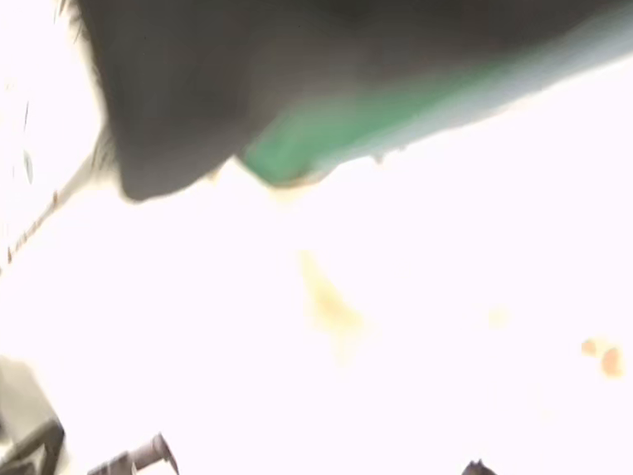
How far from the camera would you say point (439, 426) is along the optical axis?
9.10 inches

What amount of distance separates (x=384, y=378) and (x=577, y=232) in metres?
0.09

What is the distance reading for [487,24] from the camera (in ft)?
0.36

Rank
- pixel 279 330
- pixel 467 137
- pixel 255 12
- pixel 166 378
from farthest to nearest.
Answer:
1. pixel 166 378
2. pixel 279 330
3. pixel 467 137
4. pixel 255 12

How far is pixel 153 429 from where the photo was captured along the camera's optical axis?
33.1 centimetres

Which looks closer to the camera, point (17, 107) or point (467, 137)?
point (467, 137)

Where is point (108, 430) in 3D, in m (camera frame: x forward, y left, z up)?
(0.355, 0.135, -0.114)

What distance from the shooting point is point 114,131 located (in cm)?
16.3

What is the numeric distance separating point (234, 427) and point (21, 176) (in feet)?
0.68

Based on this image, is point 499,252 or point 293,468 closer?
point 499,252

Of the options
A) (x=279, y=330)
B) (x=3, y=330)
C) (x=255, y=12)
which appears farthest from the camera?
(x=3, y=330)

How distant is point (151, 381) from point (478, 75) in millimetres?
265

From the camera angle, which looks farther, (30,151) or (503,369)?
(30,151)

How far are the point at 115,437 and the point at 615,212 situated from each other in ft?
1.00

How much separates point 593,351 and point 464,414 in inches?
2.07

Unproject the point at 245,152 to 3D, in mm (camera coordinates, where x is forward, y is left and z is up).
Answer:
(156, 21, 23)

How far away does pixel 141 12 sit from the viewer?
158 mm

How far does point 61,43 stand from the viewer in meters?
0.30

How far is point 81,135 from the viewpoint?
306 mm

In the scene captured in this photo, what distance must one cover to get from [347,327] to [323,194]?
0.05 meters

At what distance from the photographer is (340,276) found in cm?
23.8

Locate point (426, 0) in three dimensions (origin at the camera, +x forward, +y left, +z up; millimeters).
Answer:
(114, -22, 46)

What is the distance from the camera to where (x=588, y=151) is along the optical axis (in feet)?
0.59
